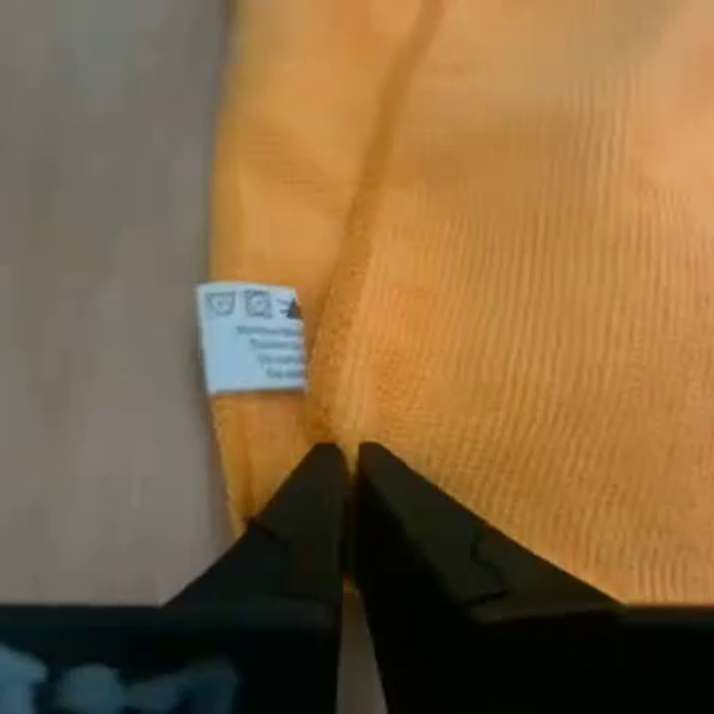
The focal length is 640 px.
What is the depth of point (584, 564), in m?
0.11
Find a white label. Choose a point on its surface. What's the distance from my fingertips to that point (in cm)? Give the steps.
Where the fingertips would meet: pixel (345, 468), depth ≈ 10.9 cm
White label: pixel (254, 340), depth ≈ 11.6 cm
Ahead = object depth - fingertip depth = 11.6 - 10.9 = 0.7 cm
Right of the fingertips ≈ -1.6 cm
Down from the fingertips ≈ -2.2 cm
Distance = sqrt(ahead^2 + right^2 + down^2) = sqrt(0.7^2 + (-1.6)^2 + (-2.2)^2) = 2.8 cm
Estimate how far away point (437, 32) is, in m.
0.16
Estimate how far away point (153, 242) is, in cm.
12.1
